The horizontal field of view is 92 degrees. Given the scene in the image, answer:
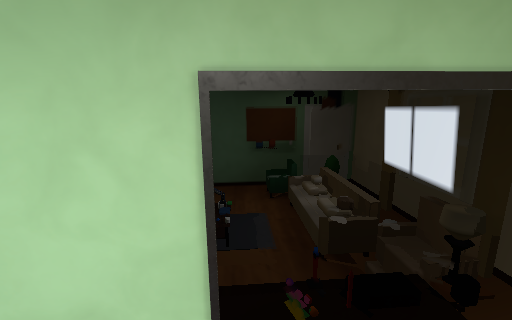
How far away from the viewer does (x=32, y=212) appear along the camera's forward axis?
3.258 ft

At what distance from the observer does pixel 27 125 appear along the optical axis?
92.6 cm

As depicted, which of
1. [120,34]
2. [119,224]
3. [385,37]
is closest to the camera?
[120,34]

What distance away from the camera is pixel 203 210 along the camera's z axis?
1047mm

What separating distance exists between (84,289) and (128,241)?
0.30 meters

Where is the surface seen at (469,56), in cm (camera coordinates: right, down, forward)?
(86.2, -41.8, 100.2)

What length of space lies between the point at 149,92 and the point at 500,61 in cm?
141.3

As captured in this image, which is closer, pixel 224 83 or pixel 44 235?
pixel 224 83

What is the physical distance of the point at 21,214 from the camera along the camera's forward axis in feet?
3.25

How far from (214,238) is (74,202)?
0.58 metres

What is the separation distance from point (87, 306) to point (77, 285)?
4.37 inches

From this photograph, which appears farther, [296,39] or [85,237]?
[85,237]

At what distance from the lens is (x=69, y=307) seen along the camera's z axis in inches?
42.94

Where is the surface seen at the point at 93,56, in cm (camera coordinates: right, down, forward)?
(-58.7, -37.4, 89.6)

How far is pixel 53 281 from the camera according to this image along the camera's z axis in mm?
1060

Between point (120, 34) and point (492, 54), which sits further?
point (492, 54)

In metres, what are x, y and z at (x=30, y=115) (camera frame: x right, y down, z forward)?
(-0.836, -0.165, 0.919)

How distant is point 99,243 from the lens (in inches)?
41.00

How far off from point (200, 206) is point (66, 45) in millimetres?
764

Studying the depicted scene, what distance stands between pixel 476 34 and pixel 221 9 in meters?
1.01

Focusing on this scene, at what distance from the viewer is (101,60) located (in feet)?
2.95

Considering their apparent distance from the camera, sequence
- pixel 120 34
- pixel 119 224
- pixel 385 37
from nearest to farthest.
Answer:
pixel 120 34
pixel 385 37
pixel 119 224

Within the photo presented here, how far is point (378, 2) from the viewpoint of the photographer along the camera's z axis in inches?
36.74
